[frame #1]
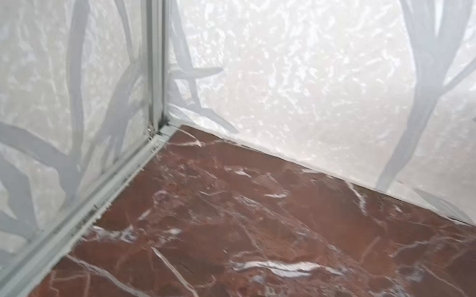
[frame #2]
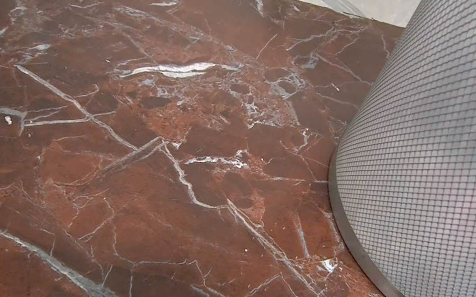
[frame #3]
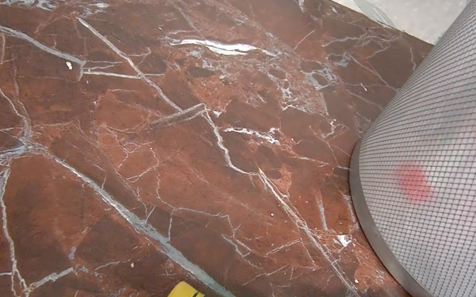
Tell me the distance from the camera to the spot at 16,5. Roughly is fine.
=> 310 millimetres.
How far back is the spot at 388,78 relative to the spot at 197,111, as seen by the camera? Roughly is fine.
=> 128 millimetres.
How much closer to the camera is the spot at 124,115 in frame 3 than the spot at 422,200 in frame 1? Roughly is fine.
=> 213 millimetres.
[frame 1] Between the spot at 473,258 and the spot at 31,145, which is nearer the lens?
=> The spot at 31,145.
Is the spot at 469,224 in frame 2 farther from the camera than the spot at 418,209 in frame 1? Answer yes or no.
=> No.
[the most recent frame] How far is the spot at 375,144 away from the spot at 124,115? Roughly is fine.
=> 219 millimetres.
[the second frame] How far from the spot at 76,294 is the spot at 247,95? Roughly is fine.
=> 230 millimetres.
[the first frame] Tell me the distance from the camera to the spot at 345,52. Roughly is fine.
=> 445 millimetres.
